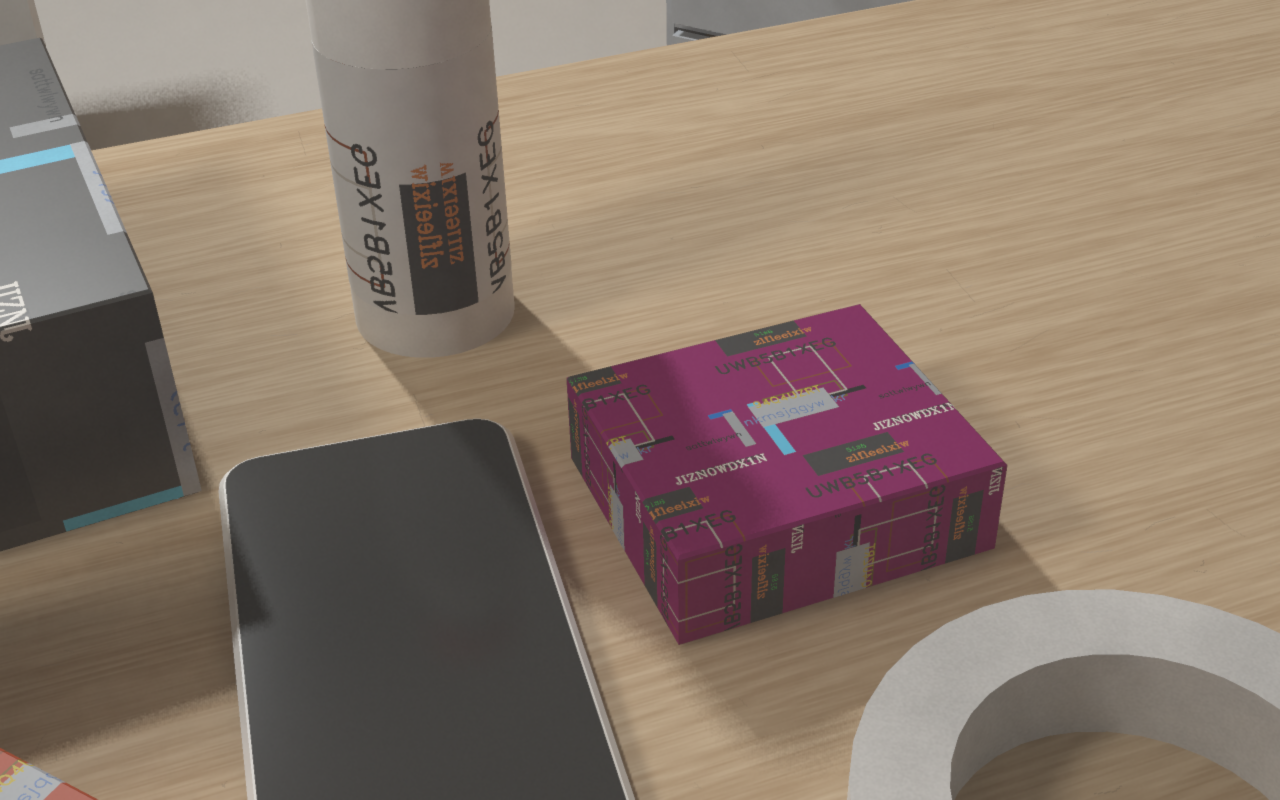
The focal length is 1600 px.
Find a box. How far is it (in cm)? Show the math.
Location: (780, 469)
Edges: (605, 516), (956, 409)
Apparent size = sqrt((956 - 605)^2 + (516 - 409)^2) = 367 px
Physical size: about 9.0 cm
Depth = focal length * physical size / apparent size = 1600 * 9.0 / 367 = 39.2 cm
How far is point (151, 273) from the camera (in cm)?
50.2
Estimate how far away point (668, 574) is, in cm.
36.3
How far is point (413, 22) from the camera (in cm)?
40.2
